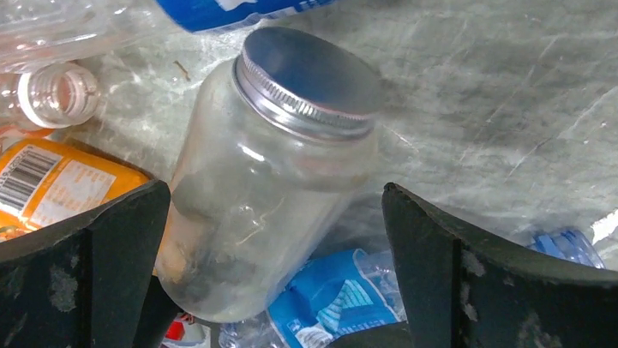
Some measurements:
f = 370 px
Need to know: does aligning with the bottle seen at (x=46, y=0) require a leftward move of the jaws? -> Yes
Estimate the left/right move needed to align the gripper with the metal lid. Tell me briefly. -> 1.3 centimeters to the right, approximately.
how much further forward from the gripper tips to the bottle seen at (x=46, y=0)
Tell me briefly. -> Looks like 2.6 centimeters.
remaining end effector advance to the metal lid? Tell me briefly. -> Approx. 1.1 centimeters.
